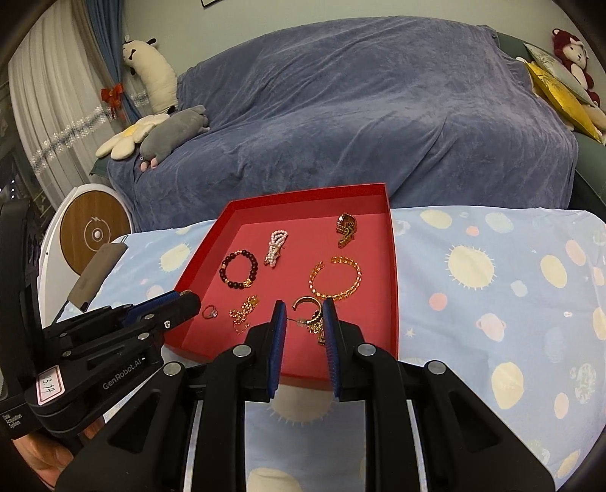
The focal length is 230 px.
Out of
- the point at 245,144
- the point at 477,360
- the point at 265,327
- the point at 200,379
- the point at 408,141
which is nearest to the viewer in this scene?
the point at 200,379

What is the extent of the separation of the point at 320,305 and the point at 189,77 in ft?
5.452

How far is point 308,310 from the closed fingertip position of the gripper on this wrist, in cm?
11.3

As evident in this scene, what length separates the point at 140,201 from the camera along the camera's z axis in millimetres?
972

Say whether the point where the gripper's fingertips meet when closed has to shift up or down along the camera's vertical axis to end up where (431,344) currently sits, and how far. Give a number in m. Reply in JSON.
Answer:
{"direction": "down", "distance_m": 0.053}

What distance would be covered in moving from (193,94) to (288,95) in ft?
2.421

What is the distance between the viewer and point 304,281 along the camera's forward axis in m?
0.266

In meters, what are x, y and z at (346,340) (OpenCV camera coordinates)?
(0.018, 0.039, 0.089)

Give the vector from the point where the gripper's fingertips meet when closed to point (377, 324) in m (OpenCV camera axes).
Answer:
(0.068, 0.038, 0.075)

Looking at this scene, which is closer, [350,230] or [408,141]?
[350,230]

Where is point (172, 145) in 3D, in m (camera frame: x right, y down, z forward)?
(-0.663, -0.503, 0.963)

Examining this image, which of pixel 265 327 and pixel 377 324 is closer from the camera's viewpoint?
pixel 265 327

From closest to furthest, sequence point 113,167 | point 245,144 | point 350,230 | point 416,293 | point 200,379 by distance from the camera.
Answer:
point 200,379
point 416,293
point 350,230
point 245,144
point 113,167

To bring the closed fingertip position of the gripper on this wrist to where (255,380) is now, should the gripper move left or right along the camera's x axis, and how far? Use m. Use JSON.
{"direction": "left", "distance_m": 0.017}

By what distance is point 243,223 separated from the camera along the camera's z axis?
38.0 cm

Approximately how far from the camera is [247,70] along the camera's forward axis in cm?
101.3

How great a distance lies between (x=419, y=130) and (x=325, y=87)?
515 millimetres

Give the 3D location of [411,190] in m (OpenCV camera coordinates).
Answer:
(0.342, -0.175, 0.666)

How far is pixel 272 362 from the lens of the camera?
0.255 ft

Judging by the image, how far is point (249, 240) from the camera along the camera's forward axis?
347mm

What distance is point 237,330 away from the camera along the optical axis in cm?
23.9

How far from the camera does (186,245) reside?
14.82 inches

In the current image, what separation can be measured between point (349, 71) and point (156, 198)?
3.494ft

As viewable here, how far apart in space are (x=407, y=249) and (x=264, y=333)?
222mm

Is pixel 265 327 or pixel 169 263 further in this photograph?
pixel 169 263

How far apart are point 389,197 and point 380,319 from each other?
572 mm

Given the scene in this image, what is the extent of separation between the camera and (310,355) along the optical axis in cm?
20.0
